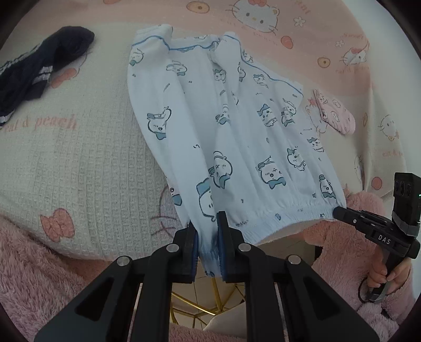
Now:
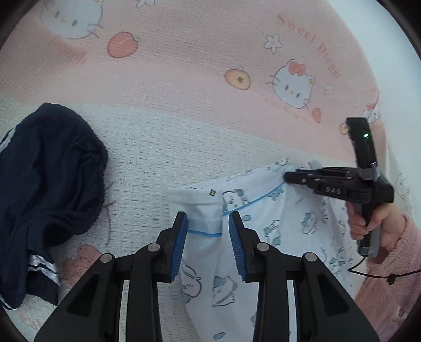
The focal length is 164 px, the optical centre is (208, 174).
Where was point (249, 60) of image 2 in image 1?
out of view
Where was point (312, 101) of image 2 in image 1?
[279, 29]
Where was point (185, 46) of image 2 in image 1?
out of view
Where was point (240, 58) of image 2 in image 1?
out of view
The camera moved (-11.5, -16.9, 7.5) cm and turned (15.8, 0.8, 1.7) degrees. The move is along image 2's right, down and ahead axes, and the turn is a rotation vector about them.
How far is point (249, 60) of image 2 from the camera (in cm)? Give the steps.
In image 1: out of view, so can't triangulate
Depth ≈ 32.2 cm
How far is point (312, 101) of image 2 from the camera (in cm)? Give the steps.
In image 1: (279, 29)
Lens distortion: too large to triangulate
Depth ≈ 43.5 cm
